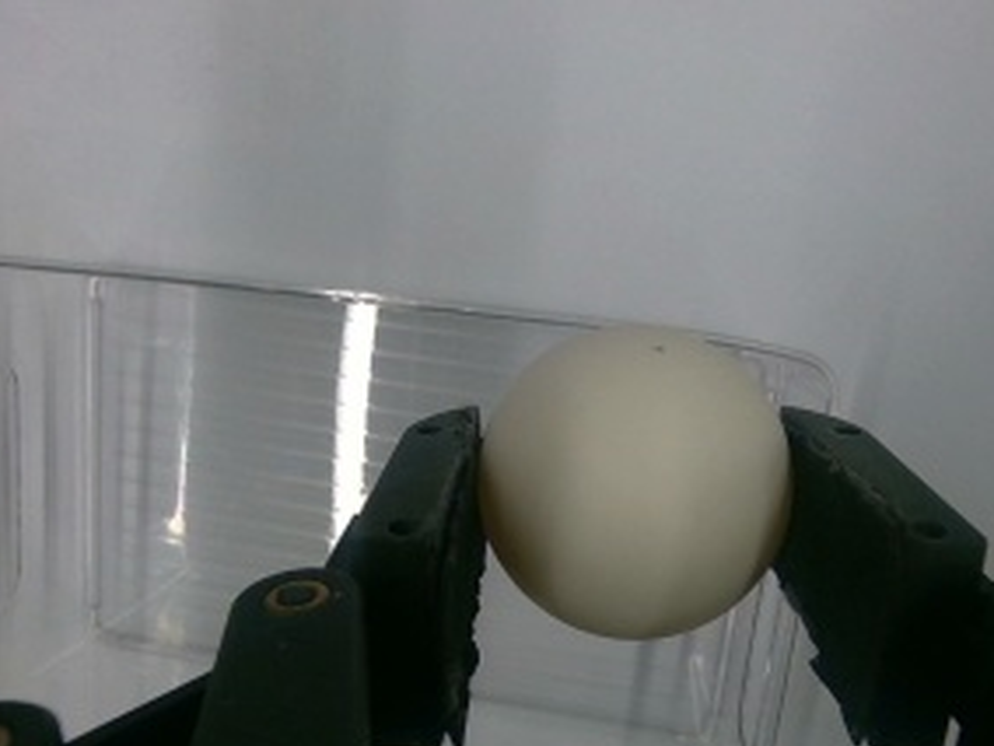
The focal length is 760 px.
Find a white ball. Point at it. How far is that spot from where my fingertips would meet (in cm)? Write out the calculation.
Where the fingertips would meet: at (628, 471), depth: about 11.4 cm
White ball: at (631, 446), depth: about 7.6 cm
Ahead = object depth - fingertip depth = 7.6 - 11.4 = -3.8 cm
Right of the fingertips: about -0.3 cm
Down from the fingertips: about -0.5 cm
Total distance = sqrt(ahead^2 + right^2 + down^2) = sqrt((-3.8)^2 + (-0.3)^2 + (-0.5)^2) = 3.8 cm
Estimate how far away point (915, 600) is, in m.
0.061
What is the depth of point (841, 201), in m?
0.253
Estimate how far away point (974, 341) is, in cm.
25.8
